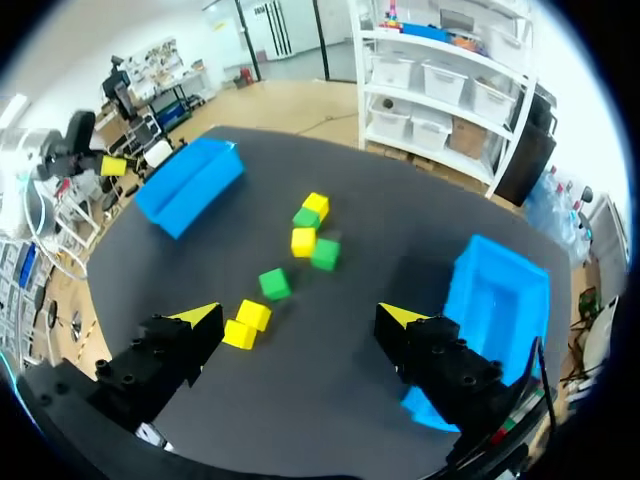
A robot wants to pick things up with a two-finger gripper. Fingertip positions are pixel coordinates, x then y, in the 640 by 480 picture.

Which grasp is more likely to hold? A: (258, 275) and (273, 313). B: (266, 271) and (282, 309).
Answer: B

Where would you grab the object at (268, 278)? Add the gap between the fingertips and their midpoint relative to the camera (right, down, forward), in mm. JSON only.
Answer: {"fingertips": [[260, 293], [296, 281]], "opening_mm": 52, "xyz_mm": [-38, 74, 277]}

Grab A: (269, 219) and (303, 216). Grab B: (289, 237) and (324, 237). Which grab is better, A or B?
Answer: B

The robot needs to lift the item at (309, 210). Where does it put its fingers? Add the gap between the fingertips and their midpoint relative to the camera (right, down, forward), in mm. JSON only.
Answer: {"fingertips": [[288, 233], [325, 232]], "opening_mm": 56, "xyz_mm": [0, 0, 321]}

